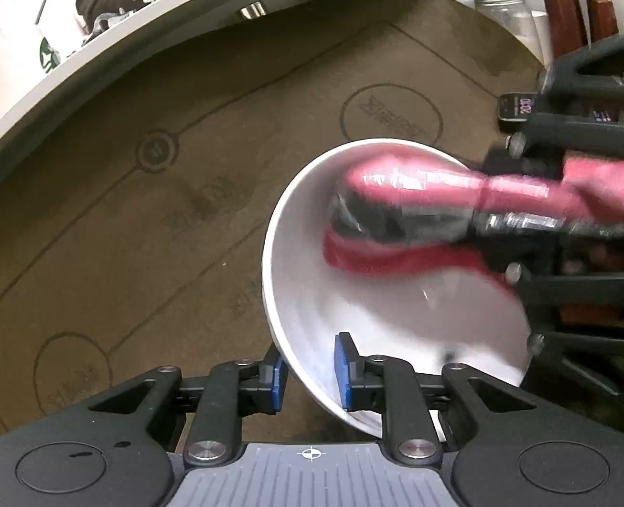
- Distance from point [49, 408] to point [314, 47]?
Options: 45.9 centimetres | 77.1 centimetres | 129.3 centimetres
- 45.9 centimetres
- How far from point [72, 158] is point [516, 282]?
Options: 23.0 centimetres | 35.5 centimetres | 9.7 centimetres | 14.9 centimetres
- 35.5 centimetres
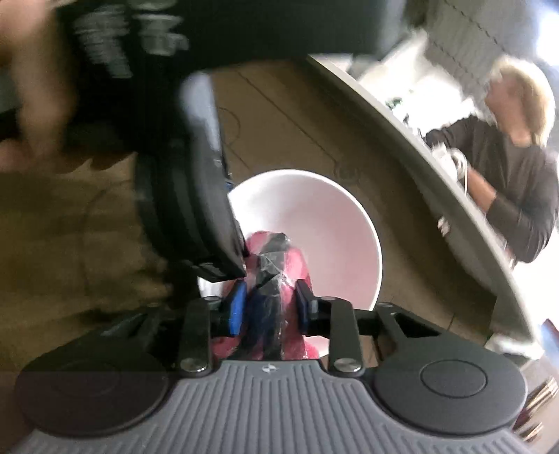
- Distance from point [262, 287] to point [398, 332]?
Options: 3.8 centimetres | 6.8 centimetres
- 6.8 centimetres
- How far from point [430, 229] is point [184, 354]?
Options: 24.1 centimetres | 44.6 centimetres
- 44.6 centimetres
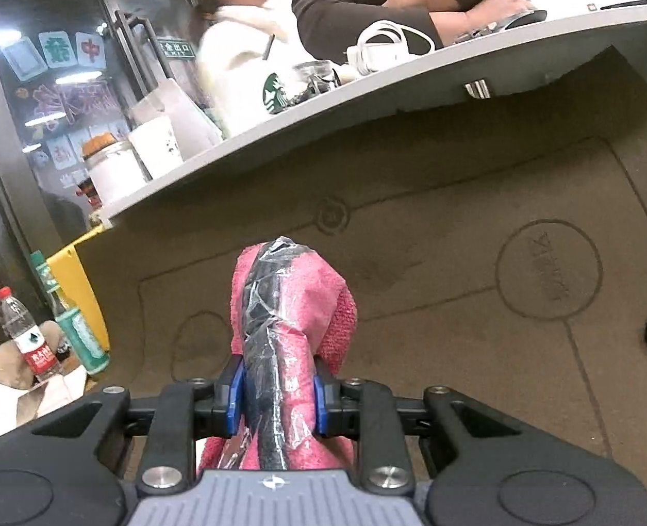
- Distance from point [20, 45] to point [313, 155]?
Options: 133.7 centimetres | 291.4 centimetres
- 133.7 centimetres
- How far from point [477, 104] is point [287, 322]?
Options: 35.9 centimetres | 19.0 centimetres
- 35.9 centimetres
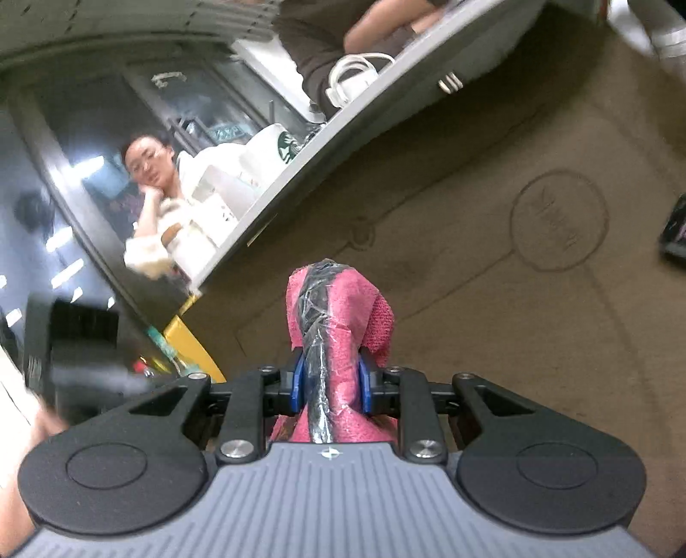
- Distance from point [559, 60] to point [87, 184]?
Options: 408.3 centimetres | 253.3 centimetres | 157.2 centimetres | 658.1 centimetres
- 157.2 centimetres
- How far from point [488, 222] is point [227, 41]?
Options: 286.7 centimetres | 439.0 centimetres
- 286.7 centimetres
